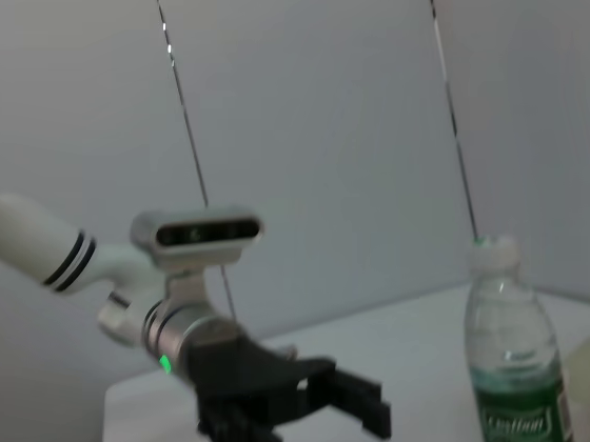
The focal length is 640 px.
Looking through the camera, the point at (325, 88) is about 95.1 centimetres away.
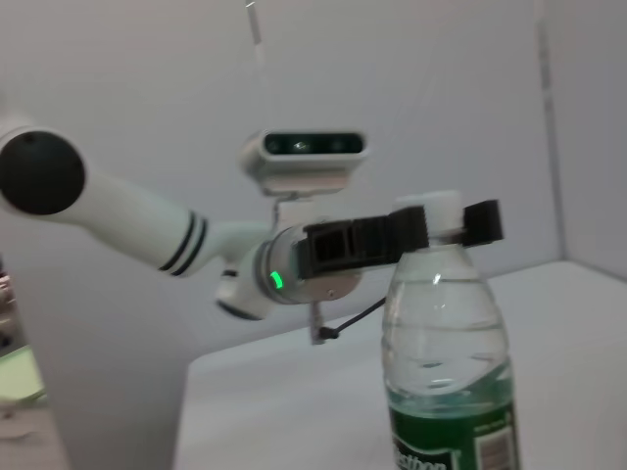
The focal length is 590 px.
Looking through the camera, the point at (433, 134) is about 88.4 centimetres away.
